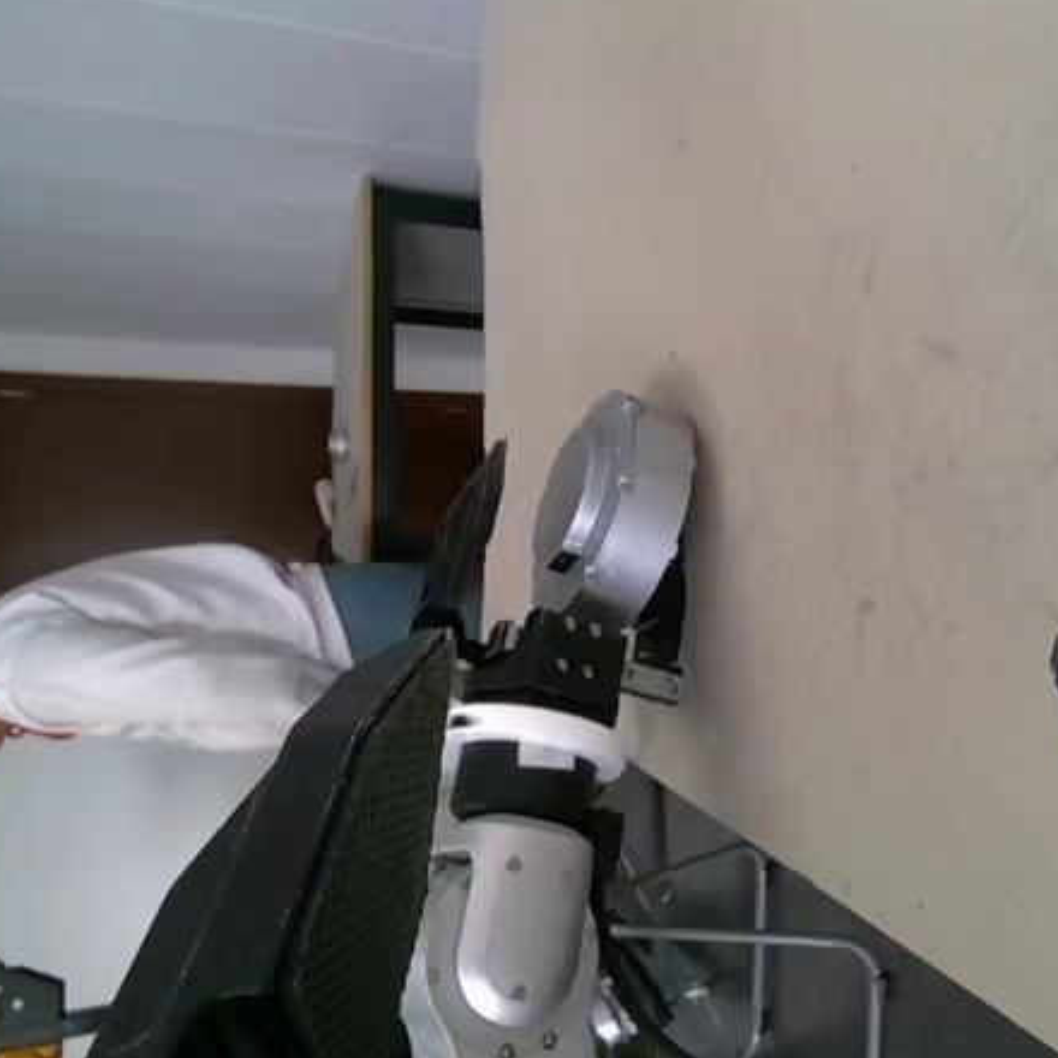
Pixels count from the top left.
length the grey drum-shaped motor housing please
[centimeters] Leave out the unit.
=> 7.7
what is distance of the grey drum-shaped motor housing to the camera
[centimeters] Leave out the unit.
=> 32.4
